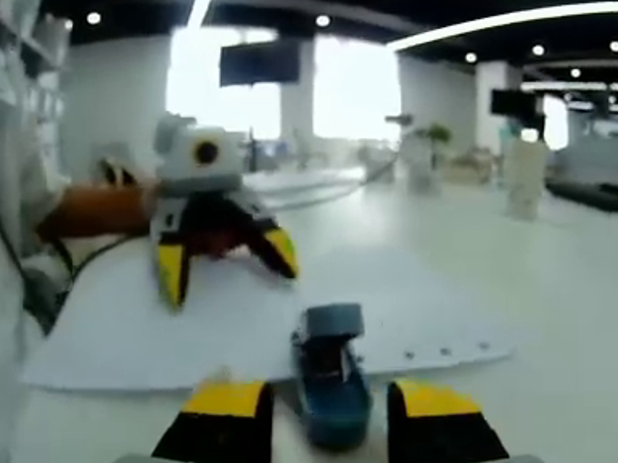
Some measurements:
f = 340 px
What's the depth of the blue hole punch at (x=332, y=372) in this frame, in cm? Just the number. 12.5
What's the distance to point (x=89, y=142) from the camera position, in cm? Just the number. 368.6
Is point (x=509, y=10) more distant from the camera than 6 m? no
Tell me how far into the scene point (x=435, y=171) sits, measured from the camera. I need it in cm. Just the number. 67.3
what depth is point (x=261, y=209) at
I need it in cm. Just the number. 31.0
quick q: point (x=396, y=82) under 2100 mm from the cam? no
